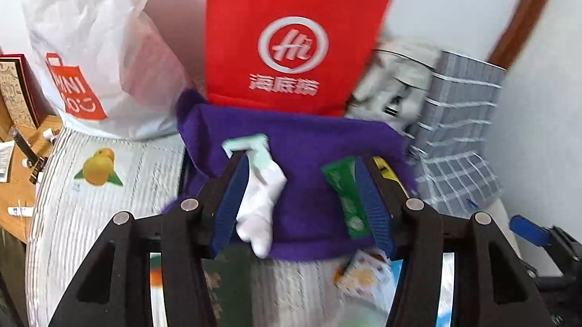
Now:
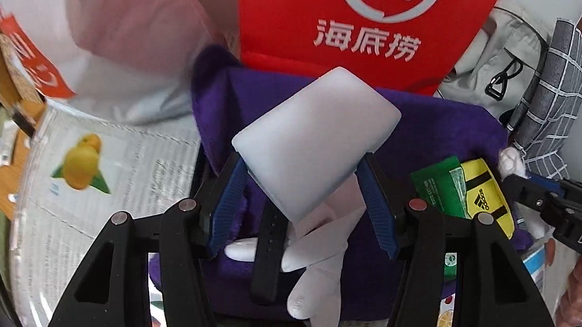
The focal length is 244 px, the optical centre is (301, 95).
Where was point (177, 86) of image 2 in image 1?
[167, 116]
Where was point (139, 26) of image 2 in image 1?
[151, 79]
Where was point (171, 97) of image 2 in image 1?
[164, 122]
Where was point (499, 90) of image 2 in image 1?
[394, 108]
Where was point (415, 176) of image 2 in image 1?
[325, 169]
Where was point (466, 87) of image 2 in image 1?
[368, 109]
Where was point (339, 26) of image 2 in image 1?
[263, 77]
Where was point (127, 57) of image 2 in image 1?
[144, 97]
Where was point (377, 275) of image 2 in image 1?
[300, 232]
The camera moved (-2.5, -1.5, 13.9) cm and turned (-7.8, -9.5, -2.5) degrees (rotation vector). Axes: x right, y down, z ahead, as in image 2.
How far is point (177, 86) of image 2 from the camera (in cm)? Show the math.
In image 1: (167, 116)
Lens distortion: too large to triangulate
Estimated depth: about 19.6 cm
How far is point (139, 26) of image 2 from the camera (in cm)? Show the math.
In image 1: (151, 79)
Lens distortion: too large to triangulate
Estimated depth: about 13.4 cm
